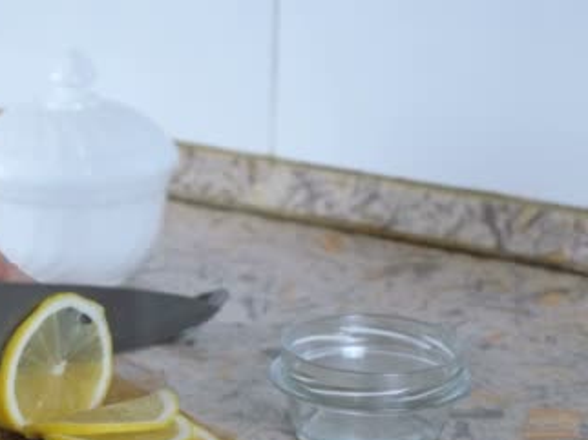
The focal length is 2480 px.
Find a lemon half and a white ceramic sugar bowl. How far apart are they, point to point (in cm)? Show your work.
Lemon half: at (48, 366), depth ~ 111.1 cm
White ceramic sugar bowl: at (72, 181), depth ~ 123.6 cm
Gap across the image ~ 9.0 cm
Depth gap = 123.6 - 111.1 = 12.5 cm
Total distance = sqrt(gap across the image**2 + depth gap**2) = sqrt(9.0**2 + 12.5**2) = 15.4 cm
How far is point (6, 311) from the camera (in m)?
1.082
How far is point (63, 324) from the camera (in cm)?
110.6
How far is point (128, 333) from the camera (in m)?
1.172
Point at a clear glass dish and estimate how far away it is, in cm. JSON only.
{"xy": [369, 382], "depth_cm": 107.1}
